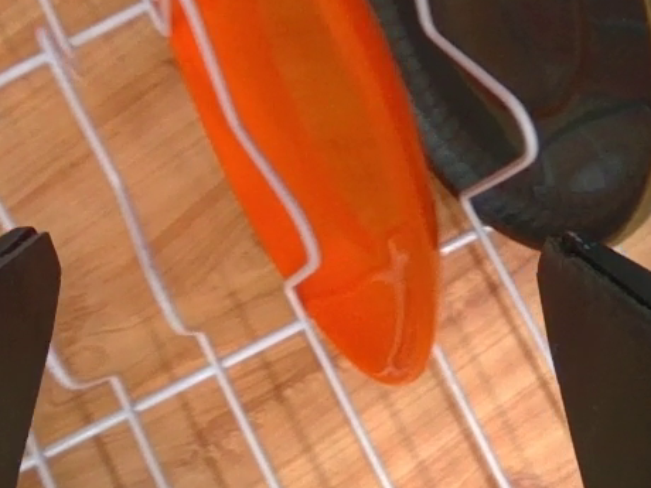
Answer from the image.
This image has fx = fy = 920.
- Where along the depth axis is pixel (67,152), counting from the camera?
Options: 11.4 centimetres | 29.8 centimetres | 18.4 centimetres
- 29.8 centimetres
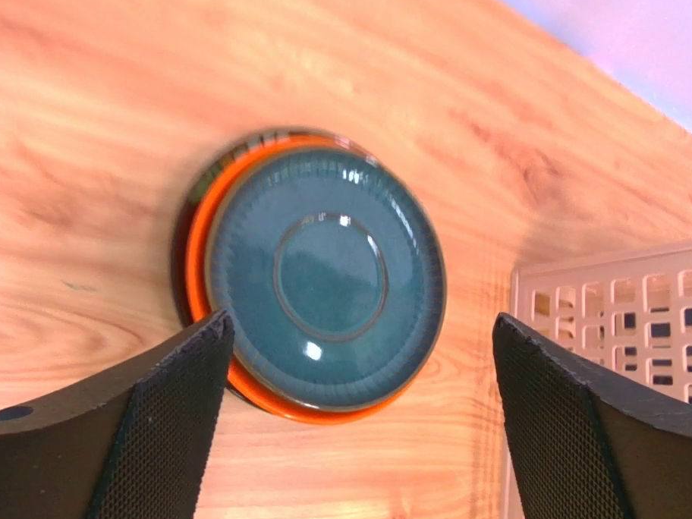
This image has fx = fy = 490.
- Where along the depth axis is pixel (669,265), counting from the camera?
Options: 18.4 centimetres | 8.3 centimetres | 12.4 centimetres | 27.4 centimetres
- 27.4 centimetres
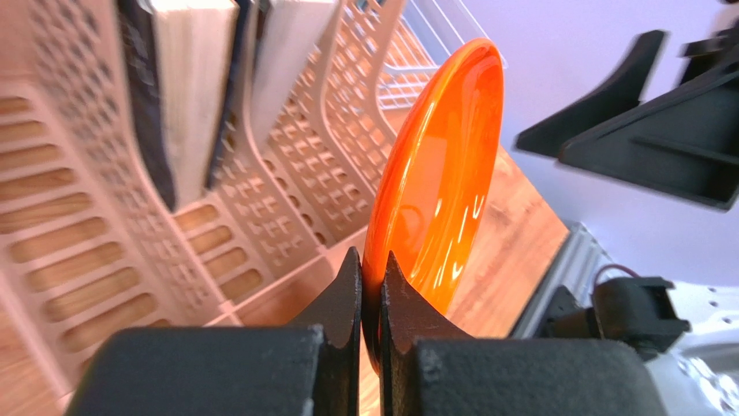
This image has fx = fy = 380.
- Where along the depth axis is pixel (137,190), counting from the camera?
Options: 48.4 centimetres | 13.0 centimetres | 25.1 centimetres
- 25.1 centimetres
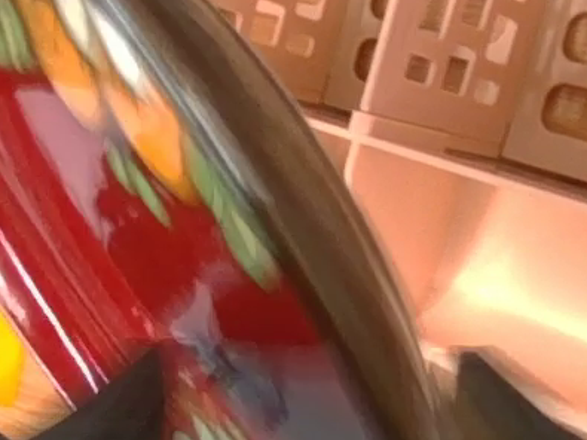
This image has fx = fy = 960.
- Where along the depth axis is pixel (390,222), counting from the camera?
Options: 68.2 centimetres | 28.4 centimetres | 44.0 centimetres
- 28.4 centimetres
